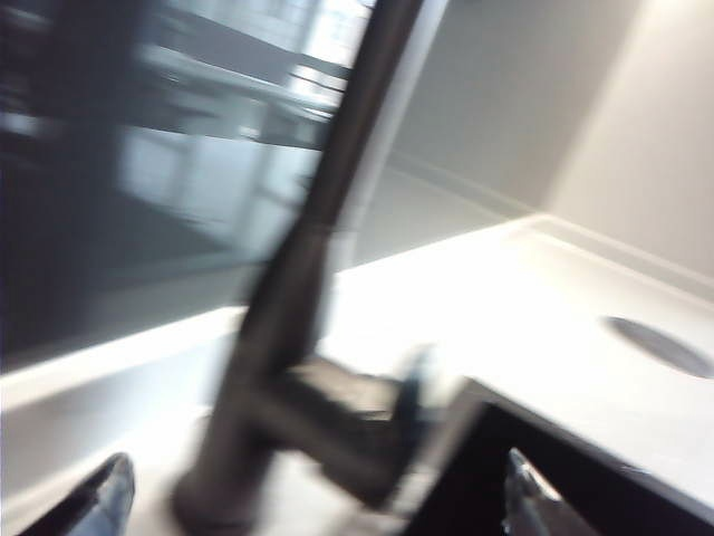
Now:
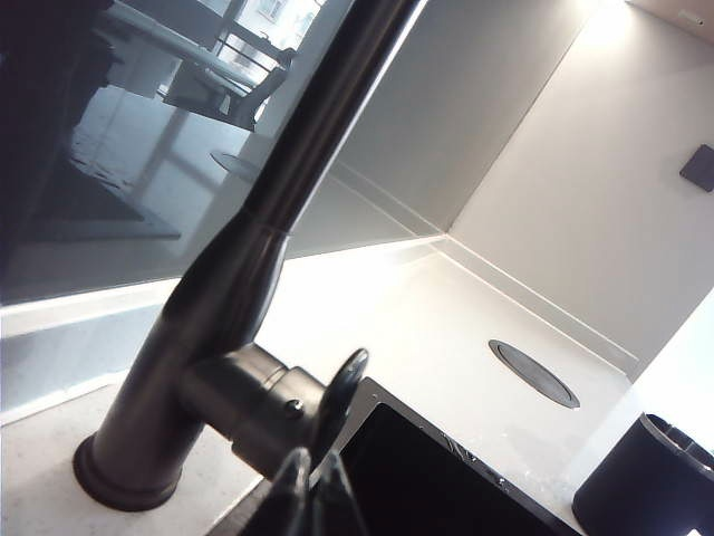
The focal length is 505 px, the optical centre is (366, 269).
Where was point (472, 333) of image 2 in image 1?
[585, 312]
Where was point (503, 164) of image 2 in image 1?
[590, 125]
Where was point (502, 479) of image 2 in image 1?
[647, 473]
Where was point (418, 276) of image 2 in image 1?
[515, 261]
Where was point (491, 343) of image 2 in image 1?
[610, 320]
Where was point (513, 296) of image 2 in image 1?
[628, 265]
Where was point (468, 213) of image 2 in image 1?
[559, 186]
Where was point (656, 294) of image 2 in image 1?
out of view
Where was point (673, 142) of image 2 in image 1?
out of view
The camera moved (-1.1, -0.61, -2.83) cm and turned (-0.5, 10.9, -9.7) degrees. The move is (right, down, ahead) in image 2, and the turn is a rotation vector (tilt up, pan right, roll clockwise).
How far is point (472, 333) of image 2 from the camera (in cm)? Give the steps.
In image 1: (585, 312)
Lens distortion: small
Corrected for the turn = (585, 312) rotated by (0.5, -10.9, 9.7) degrees = (469, 331)
Disparity in x = 469 - 472 = -3 px, too small to triangulate
Depth ≈ 83.7 cm
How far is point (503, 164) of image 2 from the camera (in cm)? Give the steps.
In image 1: (590, 125)
Lens distortion: small
Corrected for the turn = (590, 125) rotated by (0.5, -10.9, 9.7) degrees = (503, 159)
Disparity in y = 159 - 164 = -5 px, too small to triangulate
Depth ≈ 131.3 cm
